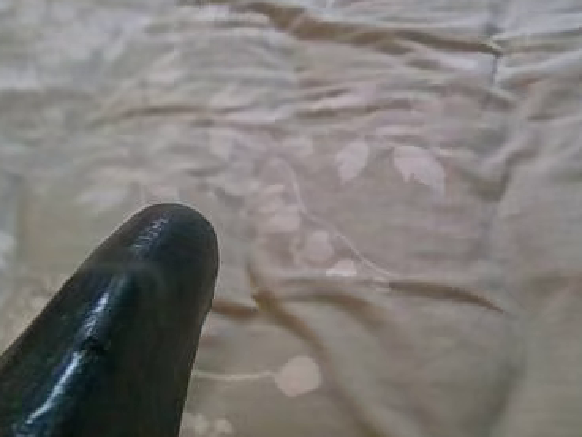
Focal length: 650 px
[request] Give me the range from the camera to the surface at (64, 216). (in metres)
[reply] 0.399
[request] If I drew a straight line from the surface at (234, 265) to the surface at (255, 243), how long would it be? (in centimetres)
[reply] 1.7
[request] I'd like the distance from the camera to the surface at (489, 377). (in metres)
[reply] 0.287
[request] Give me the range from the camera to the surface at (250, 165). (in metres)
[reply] 0.397
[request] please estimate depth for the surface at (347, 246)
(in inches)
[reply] 13.6
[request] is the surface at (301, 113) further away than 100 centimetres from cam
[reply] No
